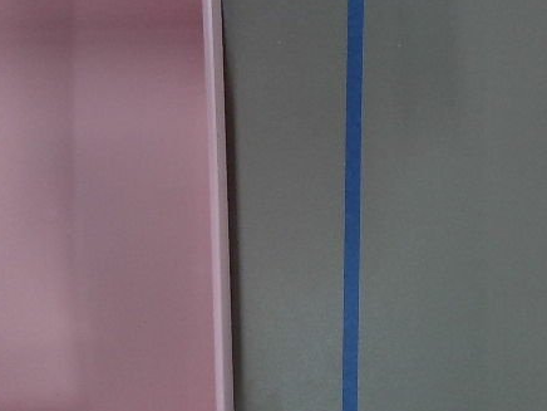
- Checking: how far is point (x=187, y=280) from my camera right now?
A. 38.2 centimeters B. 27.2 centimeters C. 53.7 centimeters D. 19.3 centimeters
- A
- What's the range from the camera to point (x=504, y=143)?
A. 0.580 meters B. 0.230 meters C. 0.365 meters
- C
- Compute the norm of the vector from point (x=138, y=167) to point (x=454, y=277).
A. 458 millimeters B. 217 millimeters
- B
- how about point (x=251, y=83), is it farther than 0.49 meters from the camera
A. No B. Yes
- A
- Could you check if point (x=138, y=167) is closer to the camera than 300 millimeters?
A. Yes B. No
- B
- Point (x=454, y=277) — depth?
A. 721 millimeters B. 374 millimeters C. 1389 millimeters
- B
